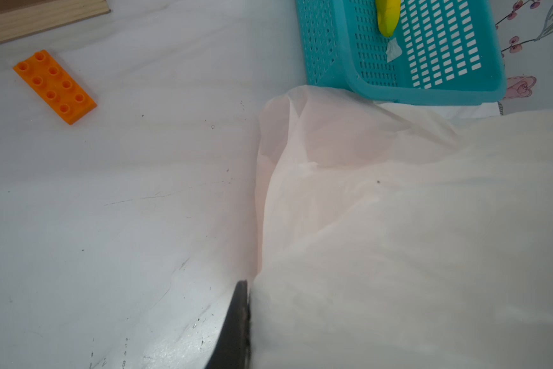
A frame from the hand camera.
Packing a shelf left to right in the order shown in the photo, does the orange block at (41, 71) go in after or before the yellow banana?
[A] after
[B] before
B

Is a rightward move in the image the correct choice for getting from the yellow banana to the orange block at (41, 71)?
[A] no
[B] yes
A

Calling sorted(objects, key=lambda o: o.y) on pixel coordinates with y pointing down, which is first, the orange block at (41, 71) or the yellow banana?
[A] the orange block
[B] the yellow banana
B

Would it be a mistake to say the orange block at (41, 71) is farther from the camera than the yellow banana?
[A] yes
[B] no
A

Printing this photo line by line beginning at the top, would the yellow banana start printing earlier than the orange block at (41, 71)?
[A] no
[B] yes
B

